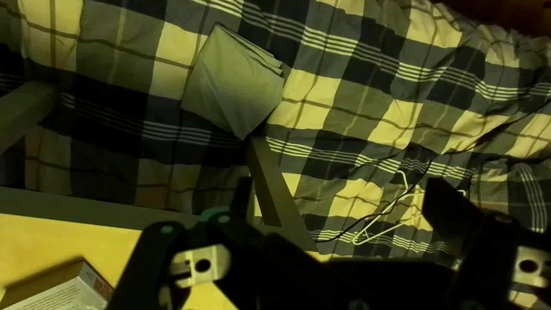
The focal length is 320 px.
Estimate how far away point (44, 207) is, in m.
0.380
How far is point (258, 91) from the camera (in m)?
0.728
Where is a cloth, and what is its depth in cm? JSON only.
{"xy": [234, 87], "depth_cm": 71.5}
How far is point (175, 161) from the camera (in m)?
0.787
